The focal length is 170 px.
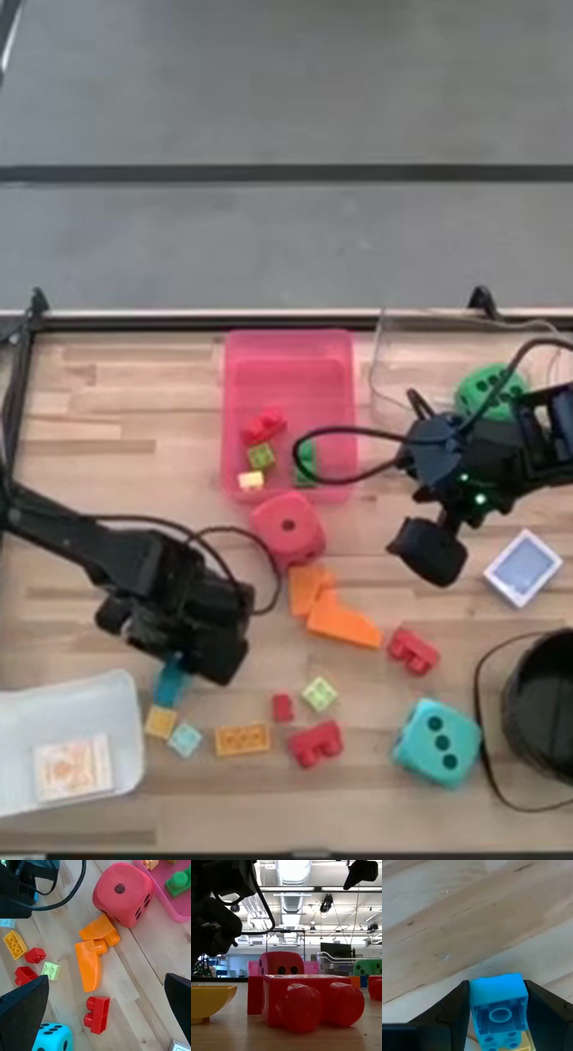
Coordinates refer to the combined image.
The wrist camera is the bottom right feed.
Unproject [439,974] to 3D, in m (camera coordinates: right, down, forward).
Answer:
(-0.024, 0.012, 0.108)

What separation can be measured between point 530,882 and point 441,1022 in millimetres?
73

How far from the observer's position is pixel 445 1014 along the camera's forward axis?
0.064 metres

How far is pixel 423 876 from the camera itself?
0.075 meters

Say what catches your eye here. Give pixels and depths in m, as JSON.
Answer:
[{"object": "small blue brick", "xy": [499, 1008], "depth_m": 0.092}]

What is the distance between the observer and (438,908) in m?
0.084

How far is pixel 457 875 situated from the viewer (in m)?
0.076

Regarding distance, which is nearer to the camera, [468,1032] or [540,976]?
[540,976]

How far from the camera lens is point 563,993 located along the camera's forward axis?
0.446ft

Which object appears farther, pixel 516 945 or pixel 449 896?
pixel 516 945

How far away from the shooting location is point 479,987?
0.098 m

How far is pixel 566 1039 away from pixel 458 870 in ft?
0.259

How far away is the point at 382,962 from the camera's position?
9.8cm

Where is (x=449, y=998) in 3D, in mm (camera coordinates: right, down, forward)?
(-13, 20, 80)

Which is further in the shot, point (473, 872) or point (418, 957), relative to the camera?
point (418, 957)

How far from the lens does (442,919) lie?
0.287 feet

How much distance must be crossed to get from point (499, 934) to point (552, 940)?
0.034 m
